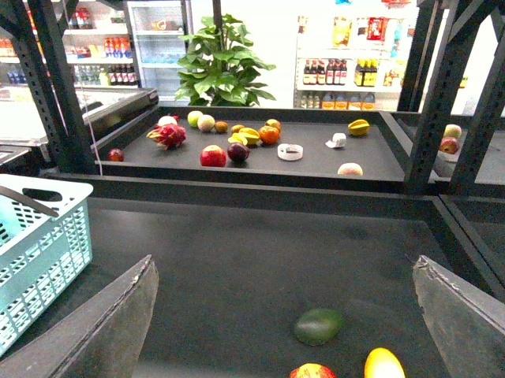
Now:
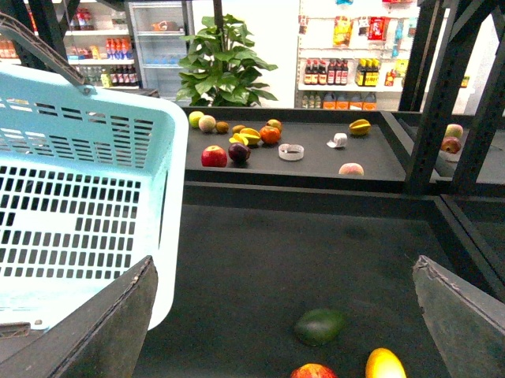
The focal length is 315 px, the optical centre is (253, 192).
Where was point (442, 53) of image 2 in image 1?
[441, 54]
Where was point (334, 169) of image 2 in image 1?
[333, 169]
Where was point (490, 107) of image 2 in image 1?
[488, 107]
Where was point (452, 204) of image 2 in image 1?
[450, 204]
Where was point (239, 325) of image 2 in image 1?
[238, 325]
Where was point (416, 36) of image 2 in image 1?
[415, 37]
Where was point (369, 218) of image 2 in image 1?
[368, 218]
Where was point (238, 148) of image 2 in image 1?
[237, 148]
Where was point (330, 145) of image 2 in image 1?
[329, 145]
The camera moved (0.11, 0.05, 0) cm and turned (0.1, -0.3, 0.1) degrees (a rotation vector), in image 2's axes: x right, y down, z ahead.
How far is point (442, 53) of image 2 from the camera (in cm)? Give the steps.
Match in image 1: (441, 54)
Lens distortion: small
Corrected for the turn = (441, 54) rotated by (-0.1, 0.3, -0.1) degrees = (443, 54)
Disparity in x = 443 - 442 = 1 px, too small to triangulate
Estimated depth ~ 69.2 cm
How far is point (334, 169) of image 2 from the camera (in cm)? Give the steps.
Match in image 1: (333, 169)
Lens distortion: small
Corrected for the turn = (333, 169) rotated by (-0.1, 0.3, -0.1) degrees = (335, 169)
Disparity in x = 335 - 334 = 1 px, too small to triangulate
Estimated depth ~ 112.3 cm
